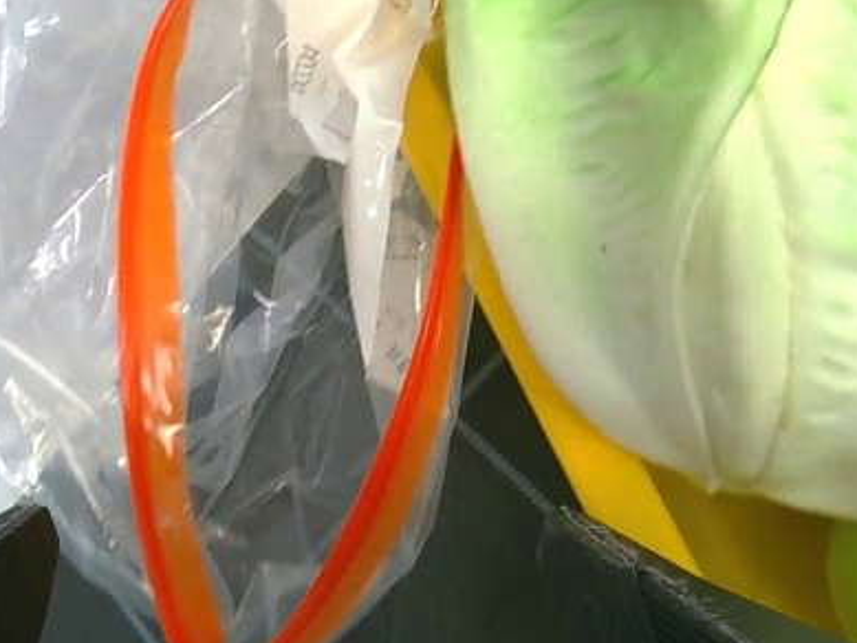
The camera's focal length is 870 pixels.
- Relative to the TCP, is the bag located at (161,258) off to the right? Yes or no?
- no
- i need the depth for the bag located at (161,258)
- 6.8 in
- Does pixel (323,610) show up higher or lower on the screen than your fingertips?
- lower
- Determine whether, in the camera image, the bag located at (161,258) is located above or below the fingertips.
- above
